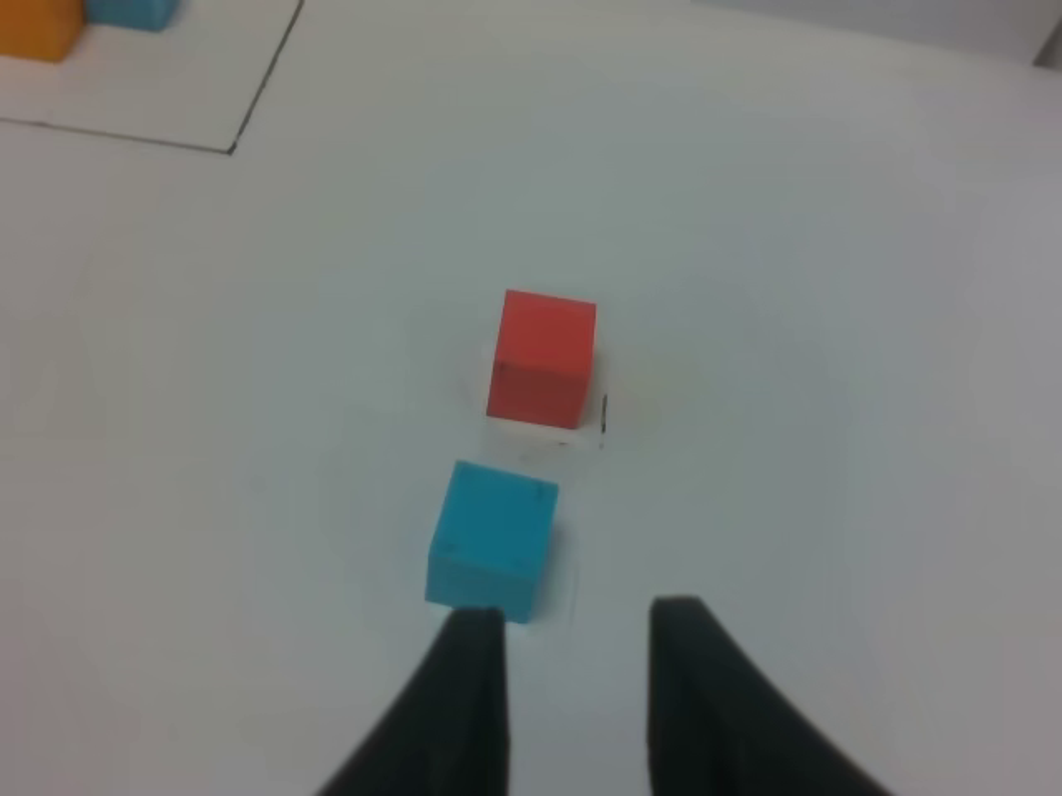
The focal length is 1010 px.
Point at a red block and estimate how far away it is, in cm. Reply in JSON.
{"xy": [543, 355], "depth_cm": 40.7}
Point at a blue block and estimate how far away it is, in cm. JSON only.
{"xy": [495, 521], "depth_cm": 36.3}
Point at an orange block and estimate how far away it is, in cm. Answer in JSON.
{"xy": [38, 29], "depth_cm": 52.3}
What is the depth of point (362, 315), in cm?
45.7
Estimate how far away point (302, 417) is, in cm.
41.8
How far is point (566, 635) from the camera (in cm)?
37.3
